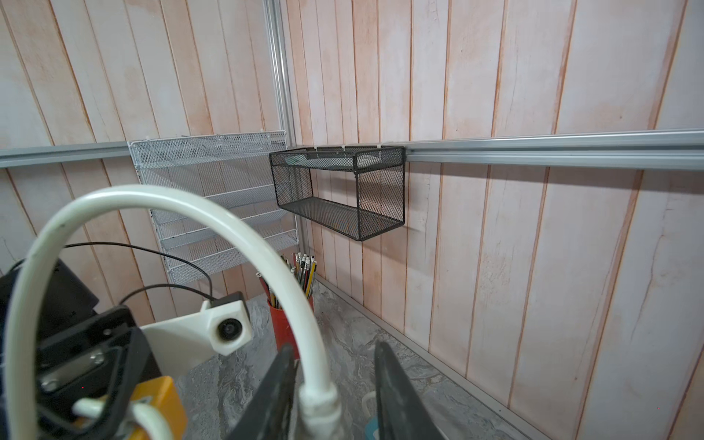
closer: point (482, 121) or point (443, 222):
point (482, 121)
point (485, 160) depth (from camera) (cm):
33.1
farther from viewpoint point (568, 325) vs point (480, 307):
point (480, 307)
